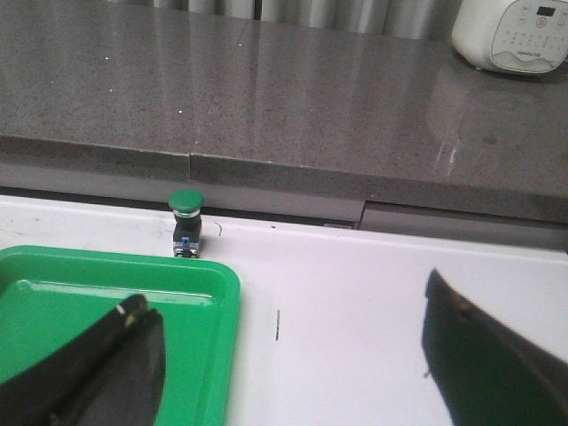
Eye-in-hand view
1. Along the approach direction, how far is the green button past the fingertips?
Approximately 35.3 centimetres
2. How far laterally do the gripper fingers have to travel to be aligned with the green button?
Left by 11.3 centimetres
